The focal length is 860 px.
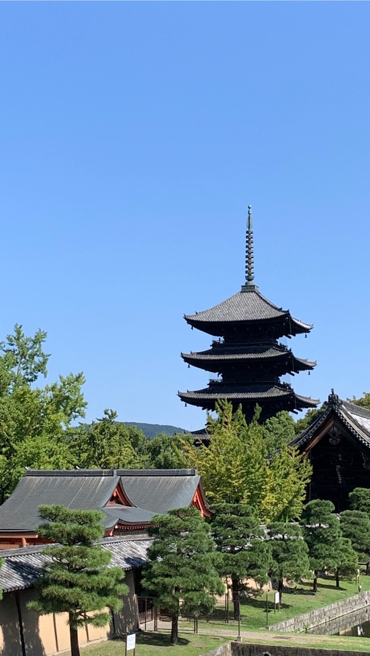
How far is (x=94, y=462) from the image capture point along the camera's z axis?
5262cm

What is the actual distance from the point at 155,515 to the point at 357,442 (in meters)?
27.2

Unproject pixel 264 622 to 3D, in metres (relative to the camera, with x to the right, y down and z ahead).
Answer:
(2.89, 10.70, 31.16)

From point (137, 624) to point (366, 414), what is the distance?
1335 inches

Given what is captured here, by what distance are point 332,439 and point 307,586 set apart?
14.1 m

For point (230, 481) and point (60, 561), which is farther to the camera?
point (230, 481)

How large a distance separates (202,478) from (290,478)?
4926mm

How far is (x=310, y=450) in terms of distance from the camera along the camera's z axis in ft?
177

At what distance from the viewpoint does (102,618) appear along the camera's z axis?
2230 centimetres

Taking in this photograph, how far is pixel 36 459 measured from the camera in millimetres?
43812

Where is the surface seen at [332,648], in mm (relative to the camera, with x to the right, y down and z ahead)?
(4464, 9729, 26016)

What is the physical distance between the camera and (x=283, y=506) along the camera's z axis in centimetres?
4450

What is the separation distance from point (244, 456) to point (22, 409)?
37.9 feet

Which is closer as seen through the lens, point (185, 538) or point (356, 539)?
point (185, 538)

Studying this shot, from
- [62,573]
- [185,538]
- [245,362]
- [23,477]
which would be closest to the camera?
[62,573]

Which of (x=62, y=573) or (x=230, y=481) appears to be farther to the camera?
(x=230, y=481)

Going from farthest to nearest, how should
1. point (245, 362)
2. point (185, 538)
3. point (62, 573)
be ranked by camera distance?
point (245, 362)
point (185, 538)
point (62, 573)

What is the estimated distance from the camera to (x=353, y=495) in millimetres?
47594

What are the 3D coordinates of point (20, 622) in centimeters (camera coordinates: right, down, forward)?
(-448, 804, 2341)

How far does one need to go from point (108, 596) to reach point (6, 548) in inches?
564

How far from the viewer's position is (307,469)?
50.9 m

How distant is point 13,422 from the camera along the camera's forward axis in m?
43.2

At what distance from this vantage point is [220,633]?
28.7m
